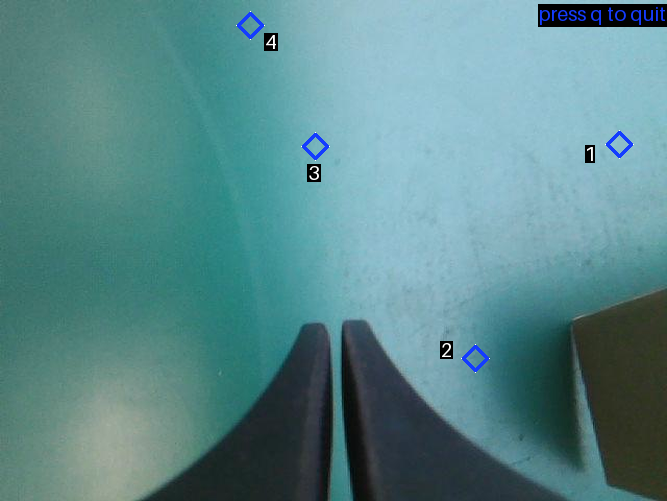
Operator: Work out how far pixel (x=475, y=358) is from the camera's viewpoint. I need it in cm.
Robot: It's 34.6cm away.
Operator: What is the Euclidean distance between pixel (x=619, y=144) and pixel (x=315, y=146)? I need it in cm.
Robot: Somewhere around 22.7cm.
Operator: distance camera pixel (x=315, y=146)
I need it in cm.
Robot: It's about 37.7cm away.
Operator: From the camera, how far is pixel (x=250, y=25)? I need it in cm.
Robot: Pixel (x=250, y=25) sits about 39.9cm away.
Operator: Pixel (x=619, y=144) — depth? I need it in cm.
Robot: Its depth is about 38.8cm.
